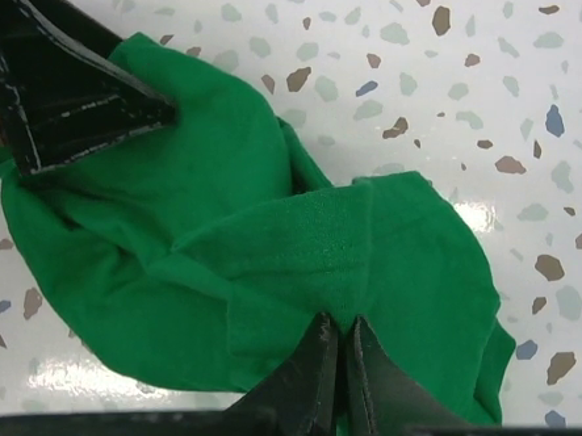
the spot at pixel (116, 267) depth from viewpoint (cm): 32.2
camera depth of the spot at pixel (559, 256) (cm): 33.0
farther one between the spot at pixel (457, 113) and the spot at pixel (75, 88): spot at pixel (457, 113)
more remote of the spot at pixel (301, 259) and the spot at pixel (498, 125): spot at pixel (498, 125)
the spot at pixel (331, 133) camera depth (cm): 35.0
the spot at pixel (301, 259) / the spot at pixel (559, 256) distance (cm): 25.5
